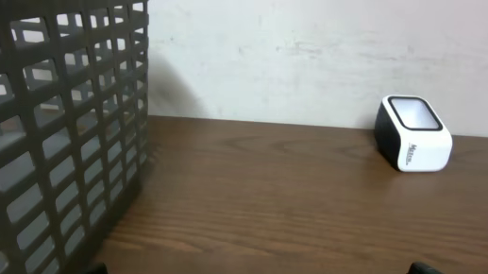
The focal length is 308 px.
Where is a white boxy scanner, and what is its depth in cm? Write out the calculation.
Location: (414, 142)
Opposite edges: (374, 133), (450, 133)
Size in pixels = 450 - 374 = 76 px
Real size ≈ 12.0 cm
Distance = focal length * real size / size in pixels = 308 * 12.0 / 76 = 48.6 cm
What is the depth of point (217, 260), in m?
0.310
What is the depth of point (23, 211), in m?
0.193
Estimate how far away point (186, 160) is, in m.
0.471
